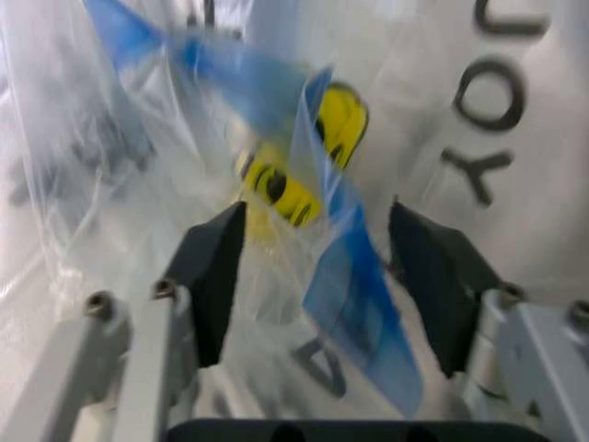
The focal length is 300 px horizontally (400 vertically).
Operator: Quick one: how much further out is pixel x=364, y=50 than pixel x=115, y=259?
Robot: 0.036 metres
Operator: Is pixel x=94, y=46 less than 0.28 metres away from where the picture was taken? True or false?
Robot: true
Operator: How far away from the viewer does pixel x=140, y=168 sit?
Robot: 0.167 metres
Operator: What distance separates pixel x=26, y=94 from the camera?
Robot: 0.139 metres
